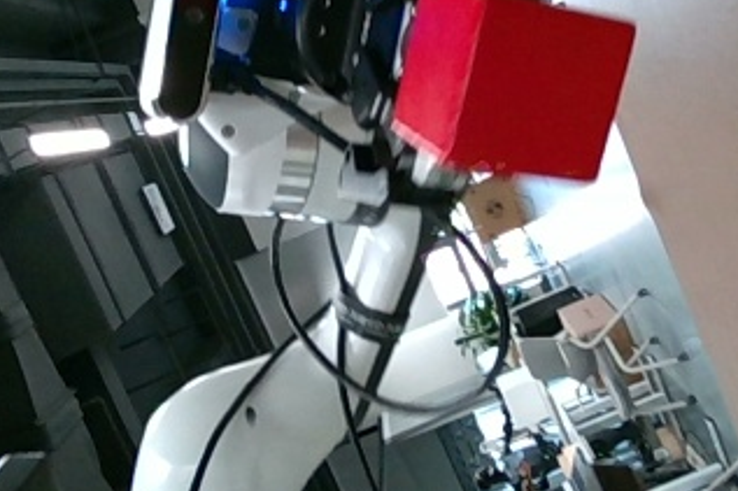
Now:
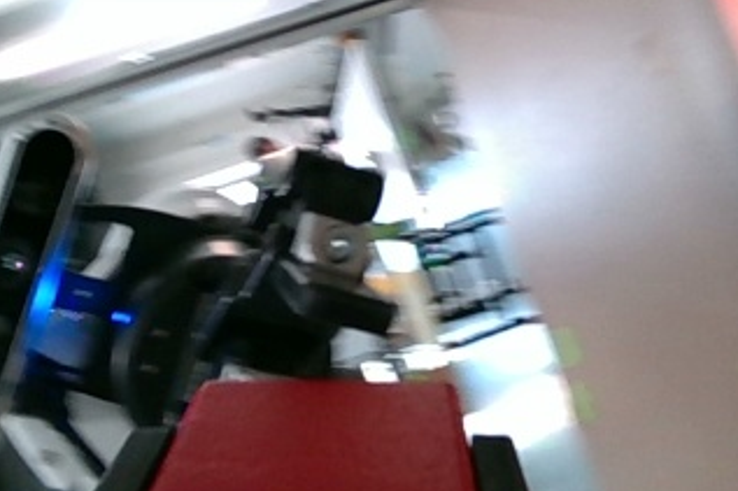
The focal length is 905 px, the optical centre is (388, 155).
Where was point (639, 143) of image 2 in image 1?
out of view
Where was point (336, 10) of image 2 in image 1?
out of view
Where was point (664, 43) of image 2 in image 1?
out of view
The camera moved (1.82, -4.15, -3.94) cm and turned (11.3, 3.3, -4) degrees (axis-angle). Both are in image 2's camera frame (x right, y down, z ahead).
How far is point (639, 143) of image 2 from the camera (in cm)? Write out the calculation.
In image 1: out of view, so can't triangulate
Depth ~ 70.3 cm
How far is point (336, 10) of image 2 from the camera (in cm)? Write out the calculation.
In image 1: out of view, so can't triangulate
Depth ~ 127.9 cm
